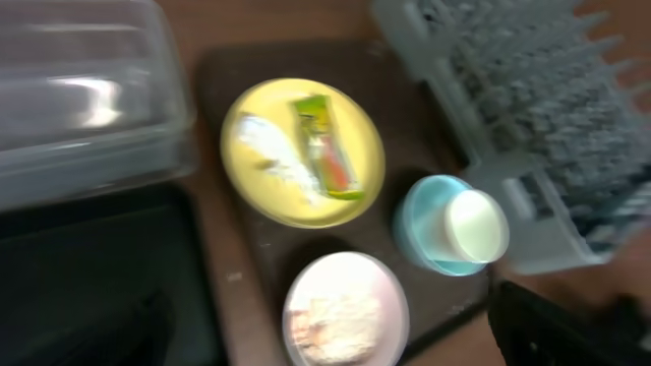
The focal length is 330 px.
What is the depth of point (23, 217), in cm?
25.5
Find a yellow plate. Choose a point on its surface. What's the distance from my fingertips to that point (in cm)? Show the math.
Where the fingertips would meet: at (324, 300), depth ≈ 9.5 cm
Yellow plate: at (277, 198), depth ≈ 36.3 cm
Forward = object depth - fingertip depth = 36.3 - 9.5 = 26.8 cm
Right of the fingertips ≈ -5.5 cm
Down from the fingertips ≈ -1.7 cm
Total distance = √(forward² + right² + down²) = √(26.8² + (-5.5)² + (-1.7)²) = 27.4 cm
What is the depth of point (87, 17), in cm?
27.1
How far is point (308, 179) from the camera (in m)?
0.380
